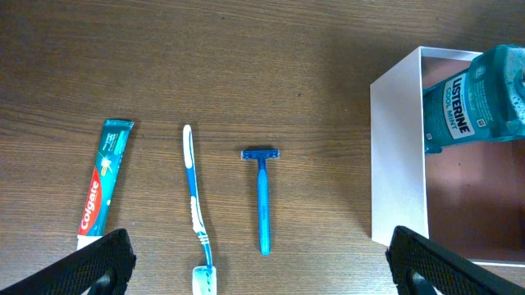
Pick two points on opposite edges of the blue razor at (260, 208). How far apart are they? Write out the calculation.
True size ≈ 10.2 cm
Opposite edges: (260, 150), (260, 244)
Size in pixels = 244 - 150 = 94 px
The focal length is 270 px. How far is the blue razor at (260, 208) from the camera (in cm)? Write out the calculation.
Depth = focal length · true size / size in pixels = 270 · 10.2 / 94 = 29.3 cm
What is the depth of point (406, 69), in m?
0.261
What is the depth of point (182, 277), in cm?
27.9
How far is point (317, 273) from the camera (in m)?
0.292
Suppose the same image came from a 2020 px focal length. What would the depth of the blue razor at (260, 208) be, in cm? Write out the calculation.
Depth = focal length · true size / size in pixels = 2020 · 10.2 / 94 = 219.2 cm
